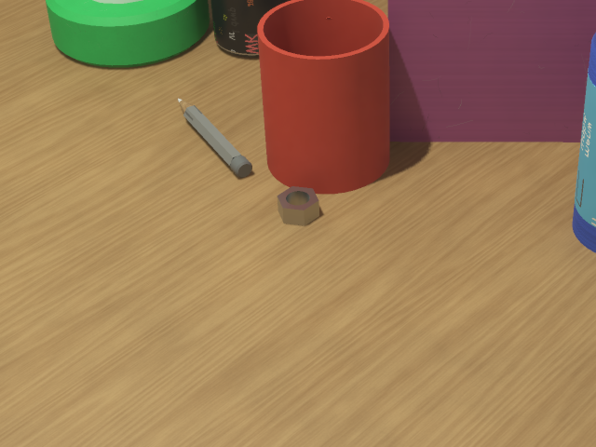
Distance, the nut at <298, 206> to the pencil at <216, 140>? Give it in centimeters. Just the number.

7.9

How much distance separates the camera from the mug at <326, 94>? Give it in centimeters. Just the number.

63.6

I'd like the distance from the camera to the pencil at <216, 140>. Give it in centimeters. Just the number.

70.3

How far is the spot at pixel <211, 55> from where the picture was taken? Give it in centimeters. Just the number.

79.6

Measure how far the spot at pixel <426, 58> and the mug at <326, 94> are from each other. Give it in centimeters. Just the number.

7.1

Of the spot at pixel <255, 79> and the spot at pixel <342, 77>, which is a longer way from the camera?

spot at pixel <255, 79>

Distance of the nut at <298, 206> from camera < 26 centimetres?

Nope

